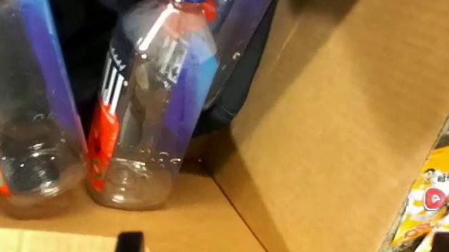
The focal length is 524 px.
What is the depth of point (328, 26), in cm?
37.1
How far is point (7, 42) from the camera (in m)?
0.264
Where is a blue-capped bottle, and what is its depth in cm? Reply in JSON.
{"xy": [153, 96], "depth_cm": 33.6}
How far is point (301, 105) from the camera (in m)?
0.394
